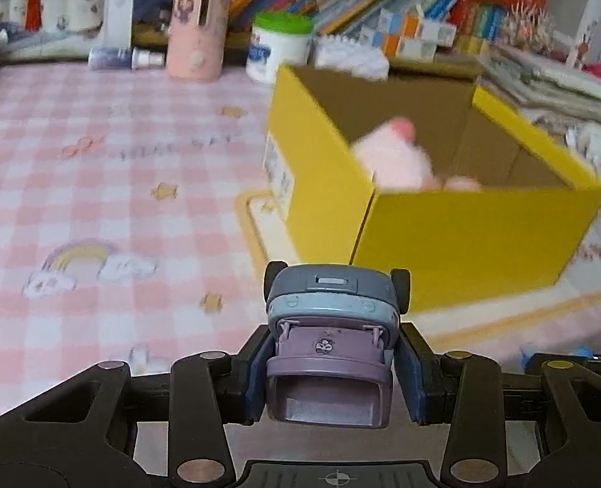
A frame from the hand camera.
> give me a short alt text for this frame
A robot gripper holds a small toy vehicle over a pink checked tabletop beside an open yellow box.
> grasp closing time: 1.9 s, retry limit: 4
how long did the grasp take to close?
The grasp took 1.9 s to close.
> distance from camera to the purple toy car at (330,344)? (Unit: mm) Return JSON.
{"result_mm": 120}
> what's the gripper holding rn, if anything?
a small grey and purple toy car
> How far does the camera sit from pixel (551,338)? (Unit: mm) Return JSON.
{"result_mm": 365}
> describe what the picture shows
A black gripper has a small grey-purple toy between its jaws, with a yellow open box holding a pink plush on a pink checked surface and assorted clutter along the back.
